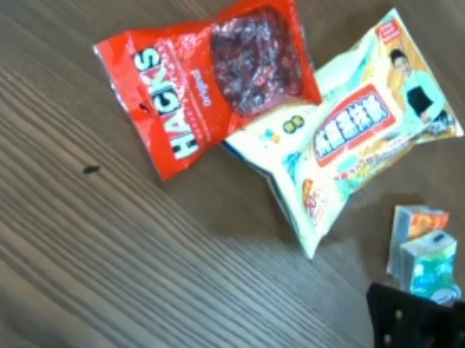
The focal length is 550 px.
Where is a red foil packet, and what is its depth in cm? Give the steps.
Position in the image: (203, 74)
Edge pixels: (128, 113), (302, 30)
Size in pixels = √((302 − 128)² + (113 − 30)²) = 193 px
True size ≈ 15.4 cm
Distance = focal length × true size / size in pixels = 550 × 15.4 / 193 = 43.9 cm
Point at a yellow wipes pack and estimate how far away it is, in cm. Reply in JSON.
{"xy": [325, 146], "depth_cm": 47.2}
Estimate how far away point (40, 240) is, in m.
0.400
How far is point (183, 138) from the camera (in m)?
0.415
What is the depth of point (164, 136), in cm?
41.1
